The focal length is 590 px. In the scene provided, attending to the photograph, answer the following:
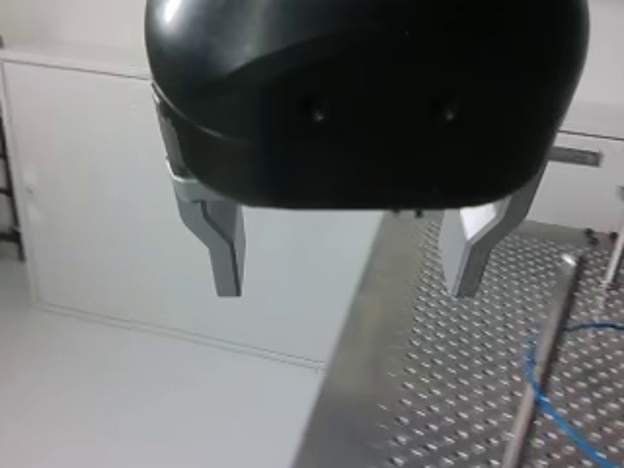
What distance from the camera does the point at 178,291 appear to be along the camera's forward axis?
155.9 centimetres

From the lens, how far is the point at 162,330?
1.621 m

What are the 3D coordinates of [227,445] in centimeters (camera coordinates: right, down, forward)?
(-18.4, 45.8, 126.8)

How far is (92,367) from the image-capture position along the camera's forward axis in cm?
147.3

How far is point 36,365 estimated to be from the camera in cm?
146.0

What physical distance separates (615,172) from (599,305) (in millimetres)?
699

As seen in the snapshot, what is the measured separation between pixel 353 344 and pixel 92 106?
3.728 feet

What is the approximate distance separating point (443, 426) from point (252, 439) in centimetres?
95.5

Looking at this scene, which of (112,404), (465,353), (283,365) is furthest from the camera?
(283,365)

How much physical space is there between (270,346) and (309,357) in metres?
0.108

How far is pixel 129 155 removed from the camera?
1430mm

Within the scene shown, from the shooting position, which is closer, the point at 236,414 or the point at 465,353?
the point at 465,353

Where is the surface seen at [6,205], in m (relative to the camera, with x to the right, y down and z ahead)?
(-0.939, -0.087, 1.817)

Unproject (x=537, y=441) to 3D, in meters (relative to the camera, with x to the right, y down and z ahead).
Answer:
(0.155, 0.143, 0.408)

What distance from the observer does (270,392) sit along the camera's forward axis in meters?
1.442

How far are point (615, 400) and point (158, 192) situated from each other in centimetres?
118.9

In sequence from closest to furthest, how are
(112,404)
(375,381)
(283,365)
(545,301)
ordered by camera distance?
1. (375,381)
2. (545,301)
3. (112,404)
4. (283,365)

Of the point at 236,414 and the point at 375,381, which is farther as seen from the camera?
the point at 236,414

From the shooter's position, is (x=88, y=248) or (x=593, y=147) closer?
(x=593, y=147)

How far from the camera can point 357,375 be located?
45.6cm

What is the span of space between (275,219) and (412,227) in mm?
695

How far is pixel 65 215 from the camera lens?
155.1cm

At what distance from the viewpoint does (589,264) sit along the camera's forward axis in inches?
26.78
